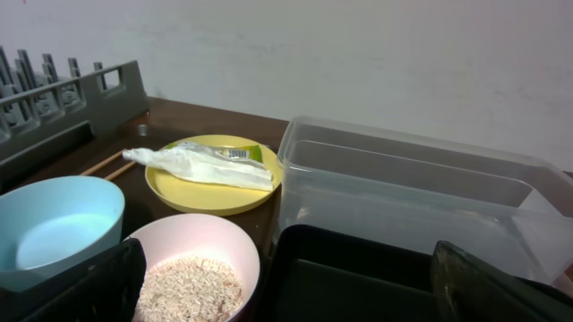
Input: After going 0.1 m forward, am I still short of the bowl seen at 63,211?
Output: yes
Input: How far across, left or right, is the bowl seen at 63,211 from the jaws? Reply in plain English.
Output: About 0.237 m to the left, I think.
